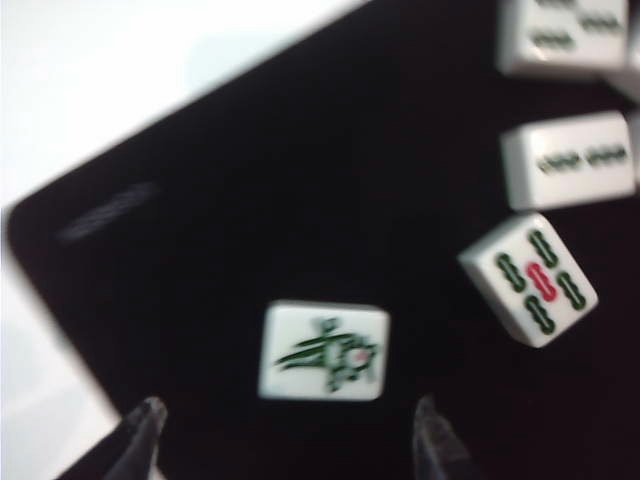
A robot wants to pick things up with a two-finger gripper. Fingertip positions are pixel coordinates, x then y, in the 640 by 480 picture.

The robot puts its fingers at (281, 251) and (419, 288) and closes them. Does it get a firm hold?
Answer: No

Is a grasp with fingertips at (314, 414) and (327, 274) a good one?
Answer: Yes

